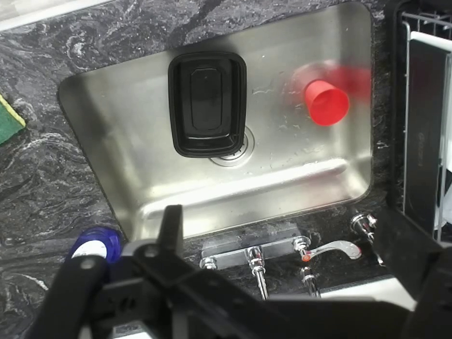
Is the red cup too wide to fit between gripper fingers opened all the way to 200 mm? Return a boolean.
False
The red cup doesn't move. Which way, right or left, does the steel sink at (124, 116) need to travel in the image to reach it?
Right
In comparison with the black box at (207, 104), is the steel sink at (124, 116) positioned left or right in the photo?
Left
